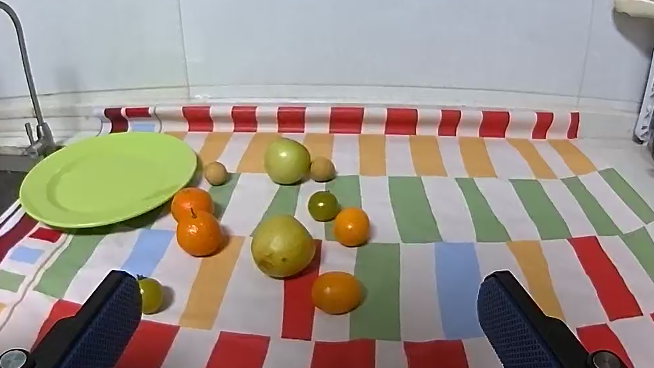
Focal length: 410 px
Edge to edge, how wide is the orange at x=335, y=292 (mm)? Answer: roughly 37 mm
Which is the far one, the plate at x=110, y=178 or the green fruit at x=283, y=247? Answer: Looks like the plate.
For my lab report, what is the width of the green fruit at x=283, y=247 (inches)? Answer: I'd estimate 1.8 in.
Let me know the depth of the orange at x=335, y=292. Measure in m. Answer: Its depth is about 0.273 m.
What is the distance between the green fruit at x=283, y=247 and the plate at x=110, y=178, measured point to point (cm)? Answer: Looks like 26.6 cm.
